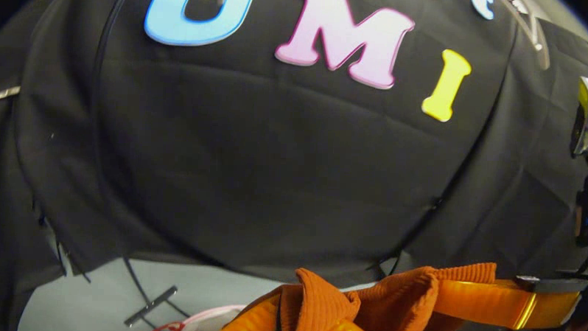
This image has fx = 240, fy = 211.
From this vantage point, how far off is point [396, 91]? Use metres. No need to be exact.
0.59 m.
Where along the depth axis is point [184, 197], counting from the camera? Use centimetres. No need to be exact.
65 cm.
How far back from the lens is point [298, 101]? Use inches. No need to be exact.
22 in.
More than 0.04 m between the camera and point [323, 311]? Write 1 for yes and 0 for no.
1
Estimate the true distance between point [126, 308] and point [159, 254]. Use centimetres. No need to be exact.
36 cm.
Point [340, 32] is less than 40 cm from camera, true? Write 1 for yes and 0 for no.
0
